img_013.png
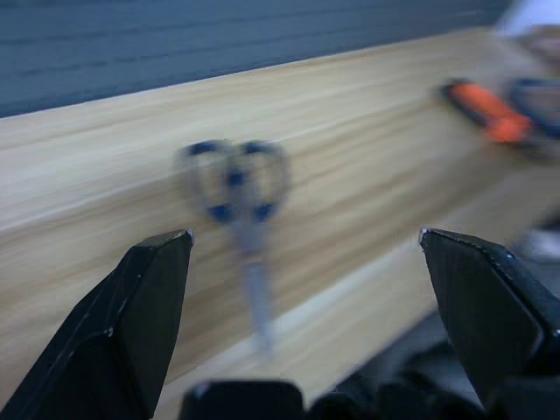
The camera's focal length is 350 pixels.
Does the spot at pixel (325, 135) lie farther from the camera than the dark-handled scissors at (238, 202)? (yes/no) Yes
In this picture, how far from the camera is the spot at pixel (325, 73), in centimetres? 38.3 centimetres
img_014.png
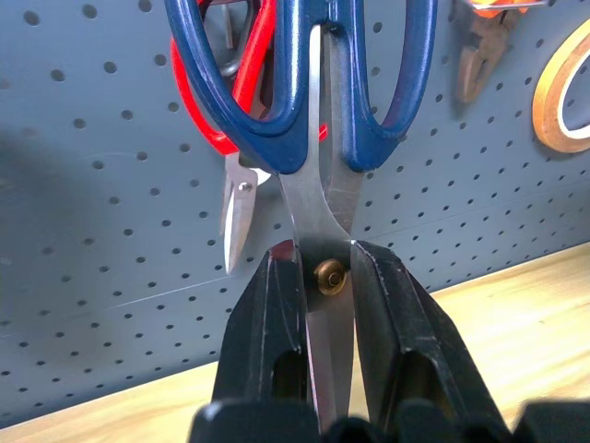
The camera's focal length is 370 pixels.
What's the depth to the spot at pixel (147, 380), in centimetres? 32.4 centimetres
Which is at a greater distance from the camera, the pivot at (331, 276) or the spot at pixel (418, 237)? The spot at pixel (418, 237)
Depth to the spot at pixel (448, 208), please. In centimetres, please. 30.4 centimetres
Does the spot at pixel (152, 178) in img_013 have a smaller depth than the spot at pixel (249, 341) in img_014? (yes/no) No
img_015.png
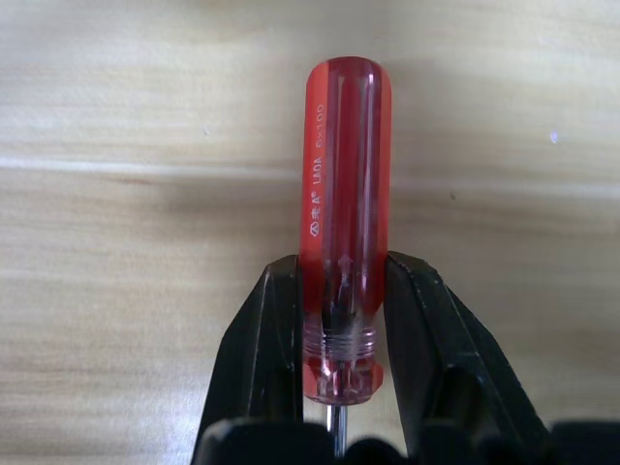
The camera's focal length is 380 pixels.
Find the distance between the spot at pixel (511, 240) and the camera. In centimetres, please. 12.1 centimetres
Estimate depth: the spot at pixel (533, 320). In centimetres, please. 12.0 centimetres
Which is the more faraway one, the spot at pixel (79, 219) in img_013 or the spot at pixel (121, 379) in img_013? The spot at pixel (79, 219) in img_013
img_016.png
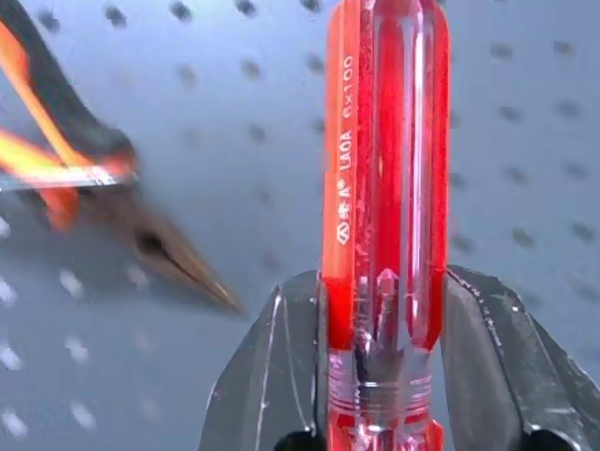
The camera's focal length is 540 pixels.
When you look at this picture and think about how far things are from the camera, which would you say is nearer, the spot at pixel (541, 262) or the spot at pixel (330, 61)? The spot at pixel (330, 61)
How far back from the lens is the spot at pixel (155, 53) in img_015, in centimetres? 11.9 centimetres
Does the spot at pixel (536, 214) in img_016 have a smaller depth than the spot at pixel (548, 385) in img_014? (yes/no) Yes
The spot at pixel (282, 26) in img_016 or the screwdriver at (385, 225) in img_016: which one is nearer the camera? The screwdriver at (385, 225) in img_016
